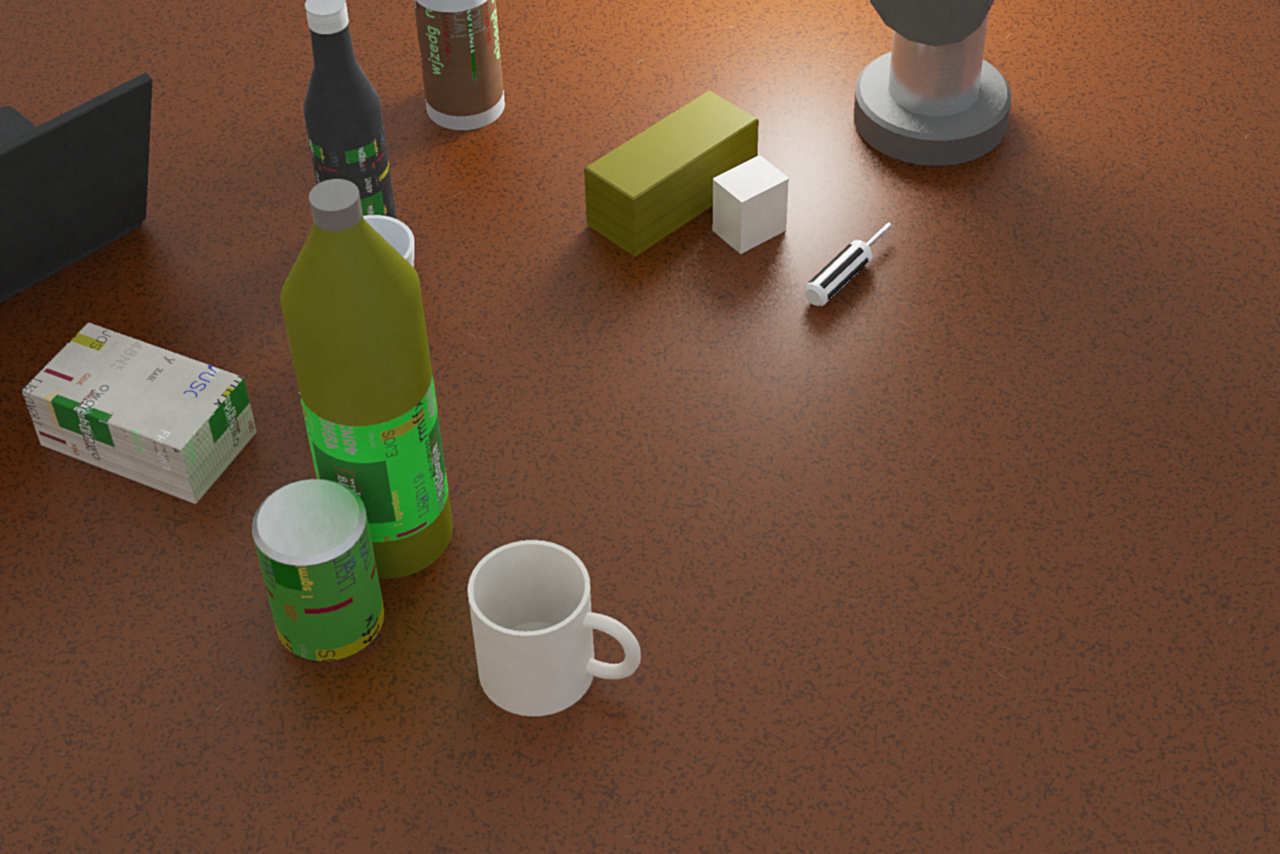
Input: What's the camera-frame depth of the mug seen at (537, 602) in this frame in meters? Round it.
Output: 1.3
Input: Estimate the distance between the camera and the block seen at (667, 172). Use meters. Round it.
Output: 1.6
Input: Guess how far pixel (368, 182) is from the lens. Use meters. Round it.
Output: 1.5
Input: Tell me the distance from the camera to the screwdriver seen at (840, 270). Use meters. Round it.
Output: 1.5
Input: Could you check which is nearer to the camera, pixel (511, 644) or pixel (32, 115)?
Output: pixel (511, 644)
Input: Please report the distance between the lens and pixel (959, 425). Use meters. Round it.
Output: 1.5
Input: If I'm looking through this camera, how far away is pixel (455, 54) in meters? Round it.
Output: 1.7
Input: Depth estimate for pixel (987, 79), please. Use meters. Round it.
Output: 1.7
